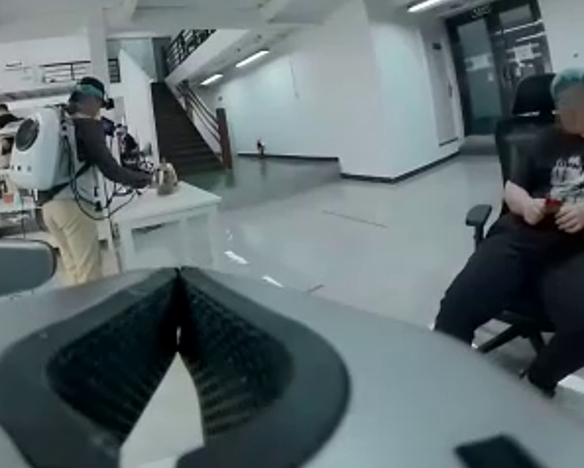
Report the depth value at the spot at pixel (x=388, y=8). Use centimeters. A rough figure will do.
387 centimeters
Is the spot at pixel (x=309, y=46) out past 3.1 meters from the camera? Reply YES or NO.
YES
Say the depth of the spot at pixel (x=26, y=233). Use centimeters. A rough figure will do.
256 centimeters
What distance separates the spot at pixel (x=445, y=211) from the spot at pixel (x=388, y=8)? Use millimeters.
3178 millimeters
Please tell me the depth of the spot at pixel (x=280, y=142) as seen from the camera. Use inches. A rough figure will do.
235 inches
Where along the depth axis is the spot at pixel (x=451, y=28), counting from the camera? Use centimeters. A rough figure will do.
451 centimeters
